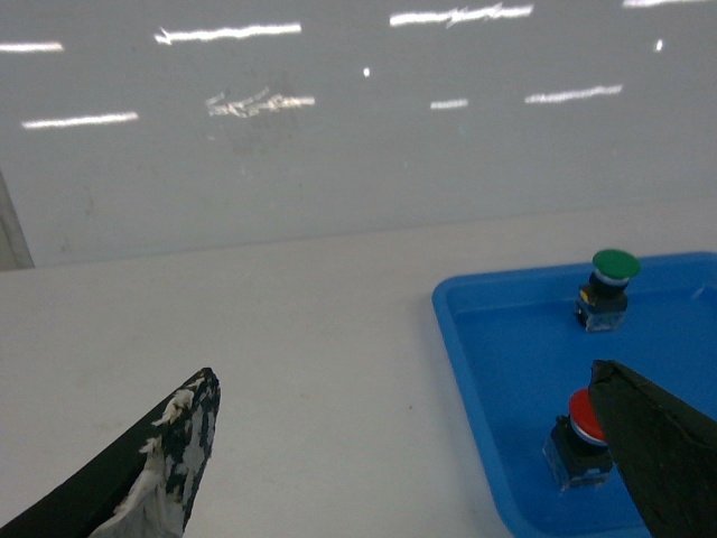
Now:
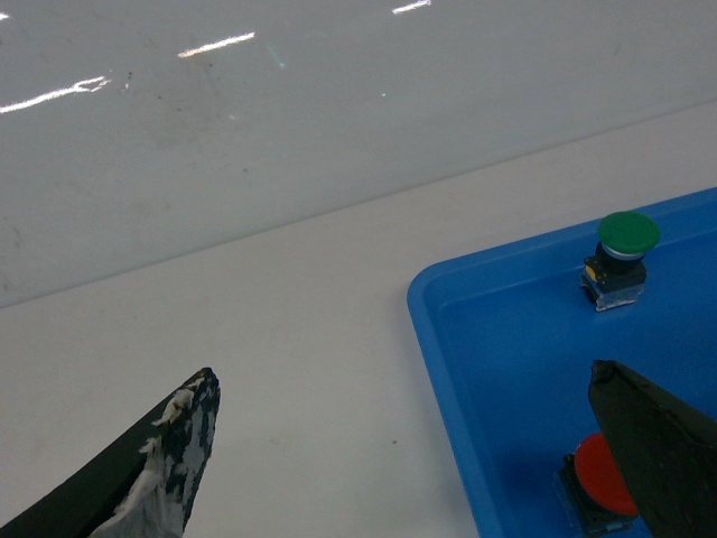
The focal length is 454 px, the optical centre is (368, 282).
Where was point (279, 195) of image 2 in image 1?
[323, 212]
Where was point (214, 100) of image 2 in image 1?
[290, 124]
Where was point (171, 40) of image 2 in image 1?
[268, 72]
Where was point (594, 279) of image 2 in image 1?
[586, 302]
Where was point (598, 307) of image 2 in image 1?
[587, 328]
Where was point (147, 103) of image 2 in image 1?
[235, 116]
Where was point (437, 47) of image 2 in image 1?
[474, 117]
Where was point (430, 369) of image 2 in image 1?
[449, 349]
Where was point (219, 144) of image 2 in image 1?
[284, 160]
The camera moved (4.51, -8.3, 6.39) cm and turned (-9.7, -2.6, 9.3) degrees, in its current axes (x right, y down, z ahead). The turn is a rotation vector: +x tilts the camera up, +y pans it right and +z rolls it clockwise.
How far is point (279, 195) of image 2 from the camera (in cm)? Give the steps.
In image 1: (323, 212)
Lens distortion: small
Without the rotation = (323, 212) rotated by (9.7, 2.6, -9.3) degrees = (325, 138)
Parallax in y = 138 - 195 = -57 px
Pixels from centre = 138 - 282 = -144 px
Depth = (focal length · move down - pixels from centre · move ahead) / parallax = (454 · (-8.3) - (-144) · 6.39) / (-57) = (-3768.2 - (-920.16)) / (-57) = -2848.04 / (-57) = 50.0 cm
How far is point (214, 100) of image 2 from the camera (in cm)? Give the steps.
In image 1: (290, 124)
Lens distortion: small
Without the rotation = (290, 124) rotated by (9.7, 2.6, -9.3) degrees = (273, 48)
Parallax in x = 273 - 214 = 59 px
Pixels from centre = 273 - 368 = -95 px
Depth = (focal length · move right - pixels from centre · move ahead) / parallax = (454 · 4.51 - (-95) · 6.39) / 59 = (2047.54 - (-607.05)) / 59 = 2654.59 / 59 = 45.0 cm
